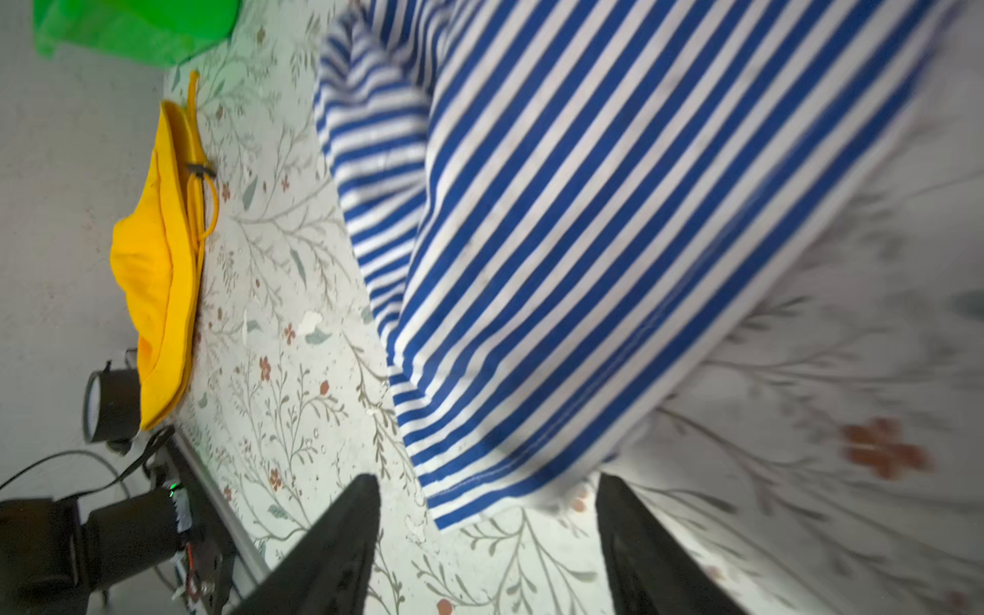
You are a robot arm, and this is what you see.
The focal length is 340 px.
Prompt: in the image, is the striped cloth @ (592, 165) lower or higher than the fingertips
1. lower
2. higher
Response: 2

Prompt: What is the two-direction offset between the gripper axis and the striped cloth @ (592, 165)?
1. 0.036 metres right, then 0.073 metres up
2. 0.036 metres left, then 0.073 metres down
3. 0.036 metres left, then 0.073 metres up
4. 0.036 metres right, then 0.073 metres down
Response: 1

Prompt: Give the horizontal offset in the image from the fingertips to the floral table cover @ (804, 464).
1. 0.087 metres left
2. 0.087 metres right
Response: 2

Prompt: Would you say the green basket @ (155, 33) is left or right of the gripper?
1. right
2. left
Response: 2

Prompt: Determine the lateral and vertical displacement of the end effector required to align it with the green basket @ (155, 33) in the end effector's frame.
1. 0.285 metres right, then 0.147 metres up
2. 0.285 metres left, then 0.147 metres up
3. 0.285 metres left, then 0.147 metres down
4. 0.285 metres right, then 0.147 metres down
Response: 2

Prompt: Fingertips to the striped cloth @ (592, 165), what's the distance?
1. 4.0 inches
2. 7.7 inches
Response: 1

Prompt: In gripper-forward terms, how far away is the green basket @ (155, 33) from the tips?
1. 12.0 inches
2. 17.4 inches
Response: 1

